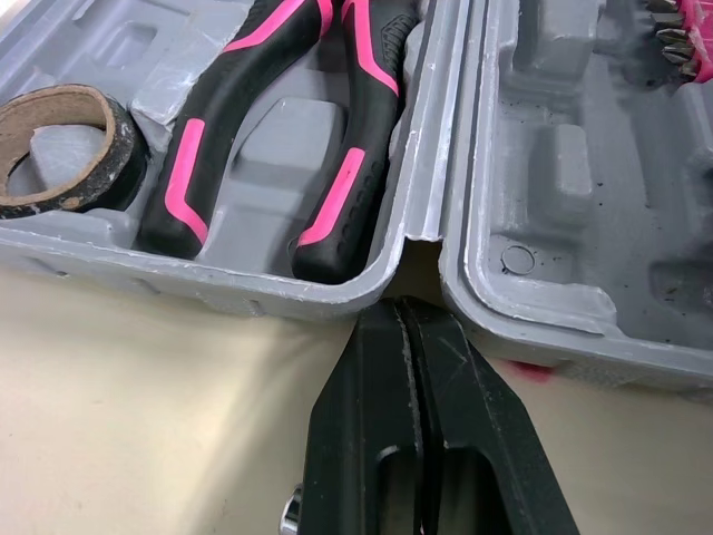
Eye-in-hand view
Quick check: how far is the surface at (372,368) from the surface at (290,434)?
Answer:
3.1 centimetres.
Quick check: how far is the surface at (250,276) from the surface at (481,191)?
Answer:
4.9 centimetres.
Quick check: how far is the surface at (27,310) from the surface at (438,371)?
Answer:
9.6 centimetres.
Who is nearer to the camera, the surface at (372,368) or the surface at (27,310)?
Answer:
The surface at (372,368).
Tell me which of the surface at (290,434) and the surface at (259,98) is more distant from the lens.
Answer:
The surface at (259,98).
